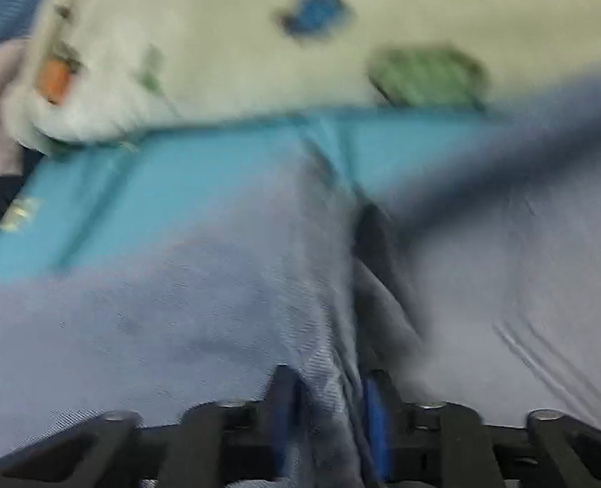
Seen from the camera, the spot at (440, 223) lies at a depth of 8.0 inches.
The spot at (286, 98) and the spot at (496, 190) sit about 7.9 inches from each other.
The spot at (496, 190) is at a depth of 8.0 inches.
Depth comparison of the spot at (142, 52) and the spot at (474, 285): the farther is the spot at (142, 52).
Judging by eye, the spot at (588, 453) is 2.9 inches from the camera.
The spot at (474, 285) lies at a distance from the spot at (142, 52) of about 14.8 inches.
